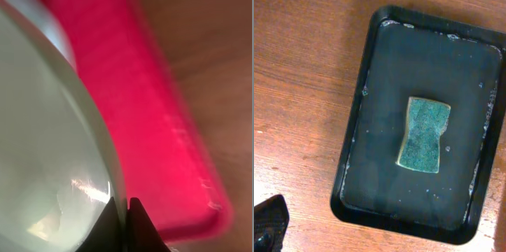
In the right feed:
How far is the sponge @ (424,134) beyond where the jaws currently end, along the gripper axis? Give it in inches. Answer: 7.7
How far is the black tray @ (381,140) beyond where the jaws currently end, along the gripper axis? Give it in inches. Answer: 8.1
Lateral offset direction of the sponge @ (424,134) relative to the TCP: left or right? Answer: right
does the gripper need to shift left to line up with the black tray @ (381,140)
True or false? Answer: true
